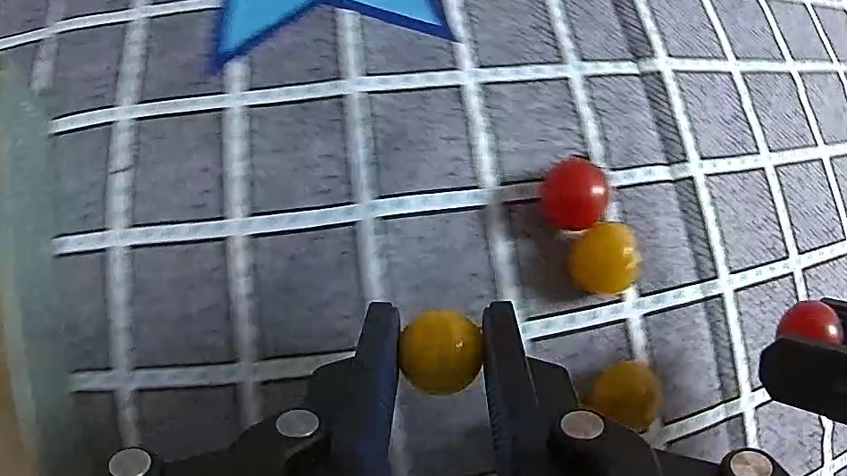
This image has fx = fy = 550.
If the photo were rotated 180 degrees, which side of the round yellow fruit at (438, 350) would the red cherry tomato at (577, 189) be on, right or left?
left
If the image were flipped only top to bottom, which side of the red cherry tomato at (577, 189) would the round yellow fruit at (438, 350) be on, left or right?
left
